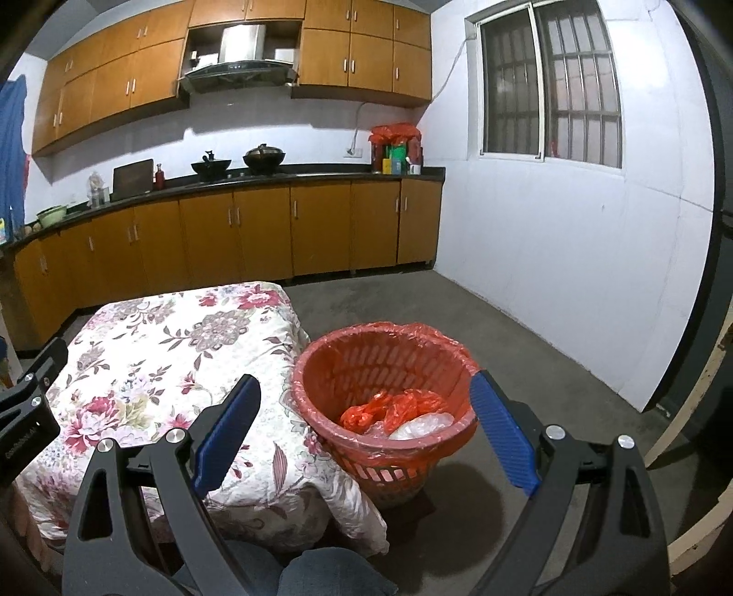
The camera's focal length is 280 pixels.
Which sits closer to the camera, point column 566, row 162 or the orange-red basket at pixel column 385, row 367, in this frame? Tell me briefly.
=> The nearer one is the orange-red basket at pixel column 385, row 367.
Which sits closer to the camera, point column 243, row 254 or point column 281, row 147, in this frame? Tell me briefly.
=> The nearer one is point column 243, row 254.
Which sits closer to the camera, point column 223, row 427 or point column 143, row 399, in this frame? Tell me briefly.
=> The nearer one is point column 223, row 427.
